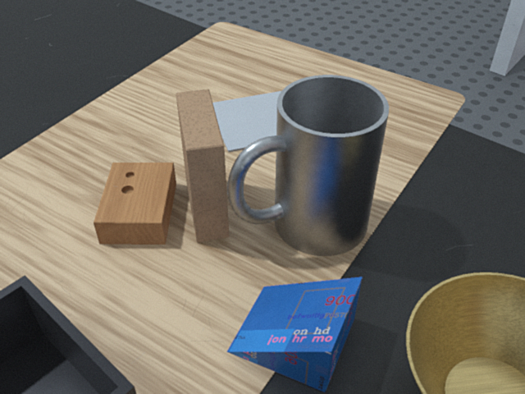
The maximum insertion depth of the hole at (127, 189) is 0.4 cm.
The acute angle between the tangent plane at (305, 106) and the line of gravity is 0 deg.
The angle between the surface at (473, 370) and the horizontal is 0 deg.
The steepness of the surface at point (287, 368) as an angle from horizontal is 90 deg.
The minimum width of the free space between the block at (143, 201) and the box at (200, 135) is 0.8 cm.
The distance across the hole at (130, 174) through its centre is 0.7 cm.
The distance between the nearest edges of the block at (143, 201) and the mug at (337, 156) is 5.1 cm.
